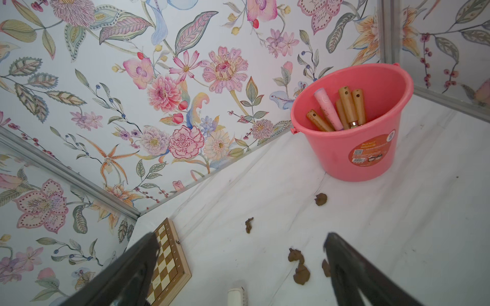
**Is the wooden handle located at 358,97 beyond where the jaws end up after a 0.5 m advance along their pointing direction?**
No

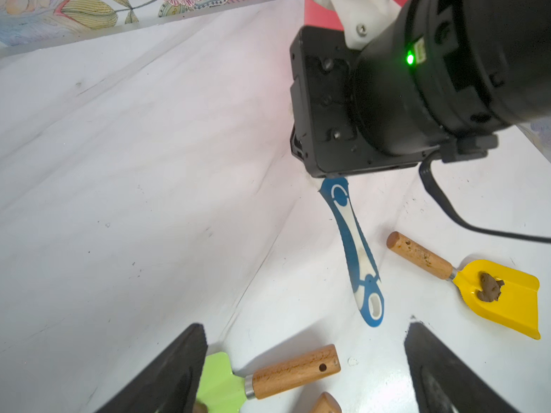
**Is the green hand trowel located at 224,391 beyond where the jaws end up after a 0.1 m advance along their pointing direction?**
No

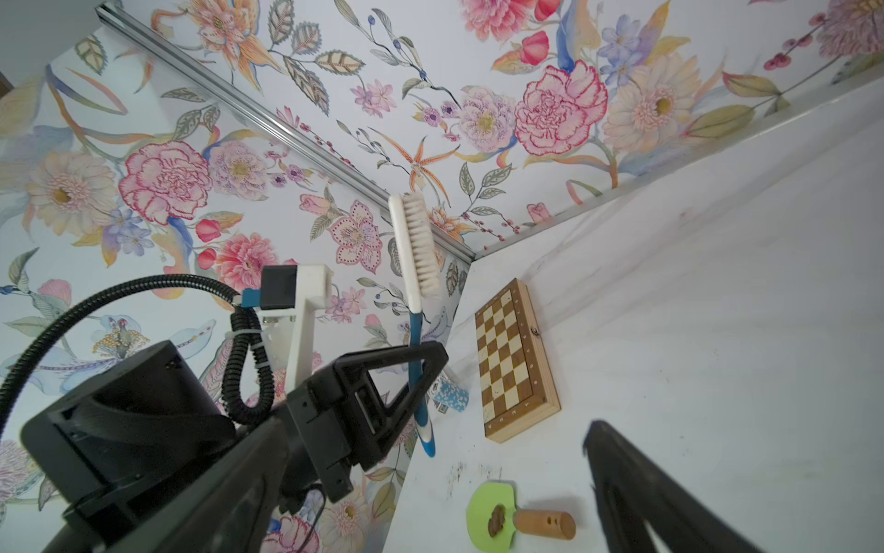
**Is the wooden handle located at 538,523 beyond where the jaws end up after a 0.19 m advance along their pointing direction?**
No

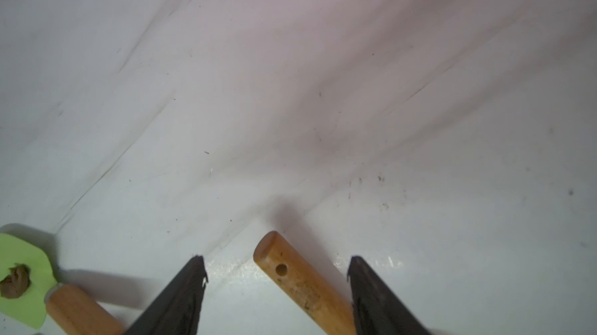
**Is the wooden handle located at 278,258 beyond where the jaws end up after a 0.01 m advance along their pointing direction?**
Yes

